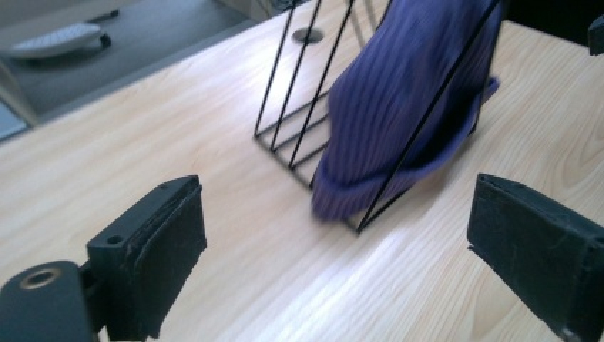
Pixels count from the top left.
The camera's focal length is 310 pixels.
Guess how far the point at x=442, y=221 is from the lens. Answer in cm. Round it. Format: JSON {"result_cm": 28}
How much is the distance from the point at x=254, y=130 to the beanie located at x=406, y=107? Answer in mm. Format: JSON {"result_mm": 188}
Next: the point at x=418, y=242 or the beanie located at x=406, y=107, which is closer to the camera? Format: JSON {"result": "beanie located at x=406, y=107"}
